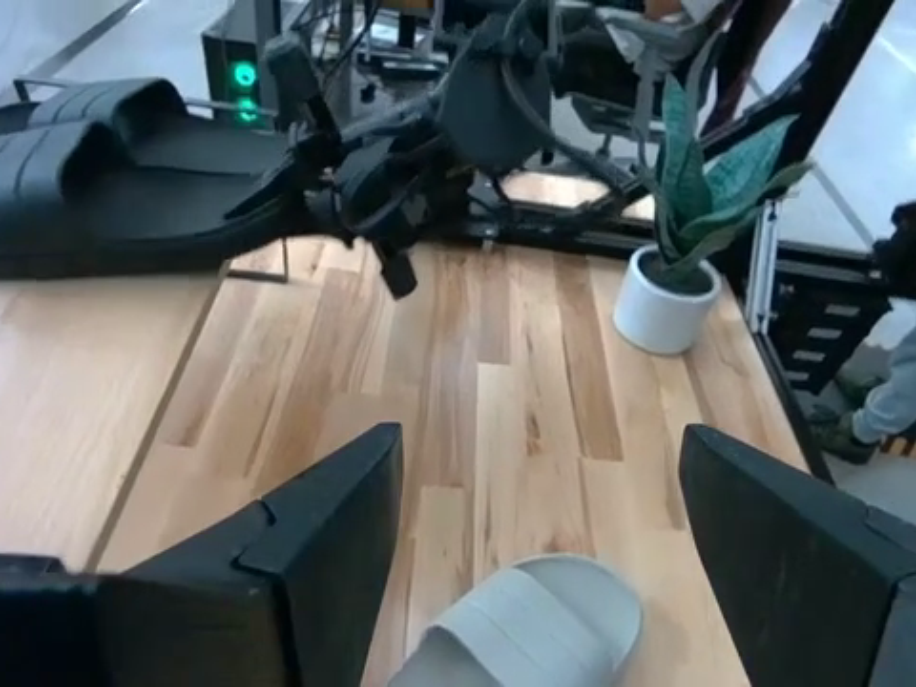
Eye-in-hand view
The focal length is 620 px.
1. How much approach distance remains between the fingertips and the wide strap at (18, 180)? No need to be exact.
27 cm.
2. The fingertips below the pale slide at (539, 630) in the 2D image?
No.
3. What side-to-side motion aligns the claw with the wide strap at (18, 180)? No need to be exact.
Left by 29 cm.
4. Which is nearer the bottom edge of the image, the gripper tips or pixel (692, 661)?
Pixel (692, 661).
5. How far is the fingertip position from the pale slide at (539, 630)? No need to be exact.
30 cm.
